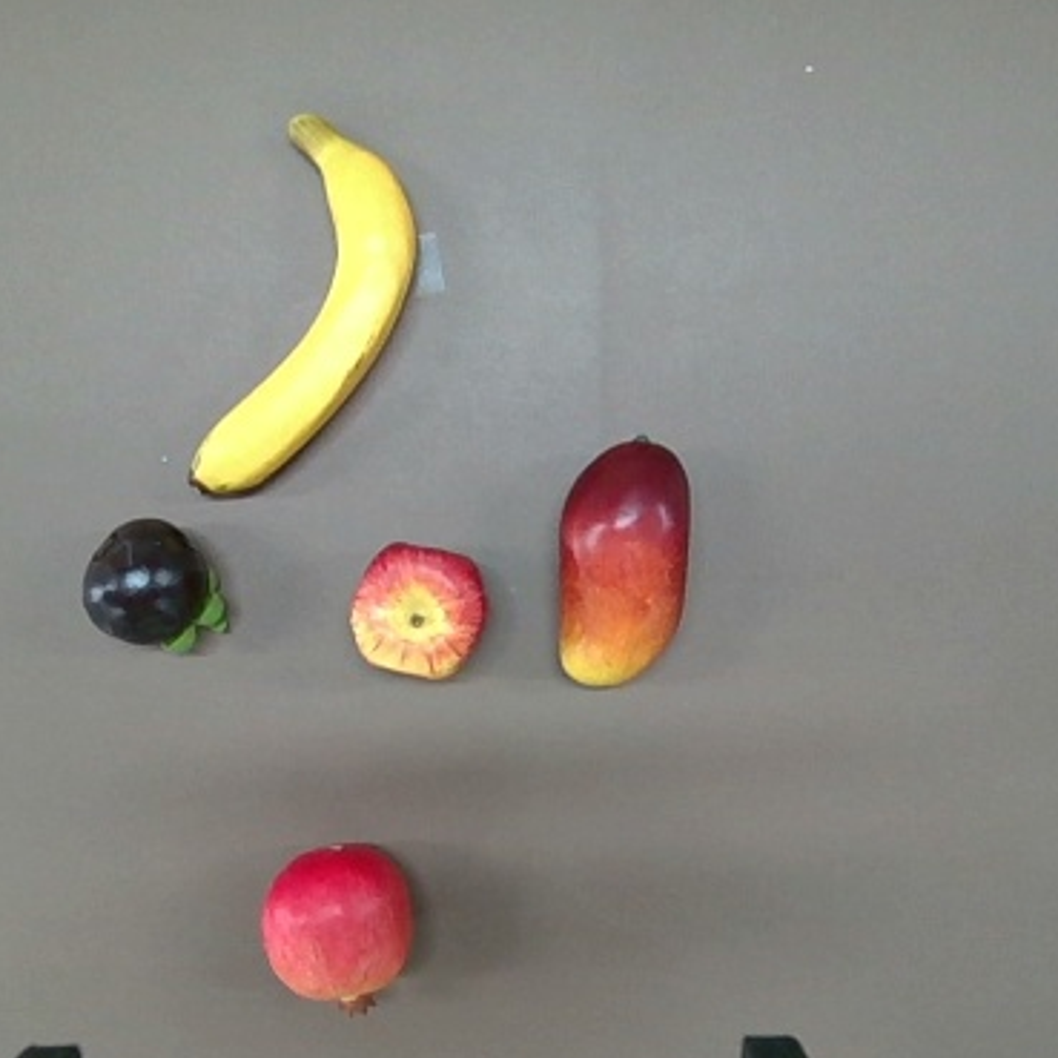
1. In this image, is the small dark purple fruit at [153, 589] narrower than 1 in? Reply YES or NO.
NO
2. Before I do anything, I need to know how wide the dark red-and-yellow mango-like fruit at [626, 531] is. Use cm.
My estimate is 6.0 cm.
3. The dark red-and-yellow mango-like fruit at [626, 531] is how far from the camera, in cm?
About 52.1 cm from the camera.
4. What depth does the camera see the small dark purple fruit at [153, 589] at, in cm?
Maybe 53.3 cm.
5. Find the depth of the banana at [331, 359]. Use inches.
20.8 in, roughly.
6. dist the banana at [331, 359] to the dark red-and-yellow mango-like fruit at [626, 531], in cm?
Close to 16.2 cm.
